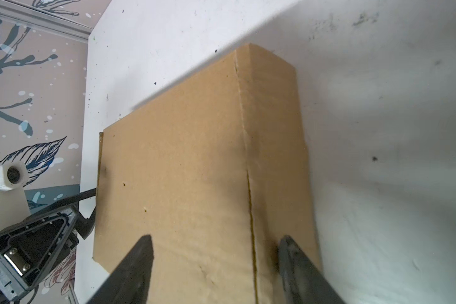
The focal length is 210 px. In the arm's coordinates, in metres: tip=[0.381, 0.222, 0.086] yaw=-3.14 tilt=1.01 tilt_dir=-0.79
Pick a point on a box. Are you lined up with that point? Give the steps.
Box: at (205, 178)
Spot straight below the gripper: (241, 236)
Error right in the image ≈ -0.030 m
Error up in the image ≈ 0.025 m
Image right, in the arm's axes = (cos(yaw), sin(yaw)) = (cos(-3.14), sin(-3.14)) = (-1.000, -0.002)
Image up, in the arm's axes = (-sin(yaw), cos(yaw)) = (0.002, -1.000)
Move = error right · image right + error up · image up = -0.030 · (-1.000, -0.002) + 0.025 · (0.002, -1.000) = (0.030, -0.025) m
Target = tip + move = (0.381, 0.222) + (0.030, -0.025) = (0.411, 0.197) m
Length of the move = √(0.030² + (-0.025)²) = 0.039 m
Lined up (within 0.02 m)? 0.039 ≥ 0.02, so no
